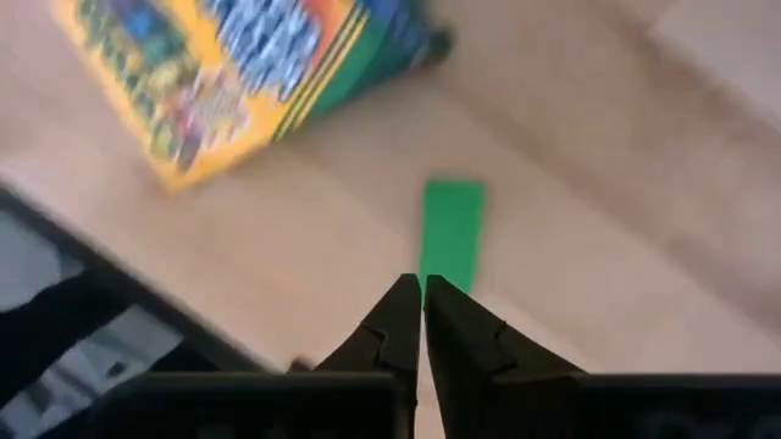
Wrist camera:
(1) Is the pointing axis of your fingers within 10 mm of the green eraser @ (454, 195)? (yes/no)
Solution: no
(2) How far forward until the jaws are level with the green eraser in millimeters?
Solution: 37 mm ahead.
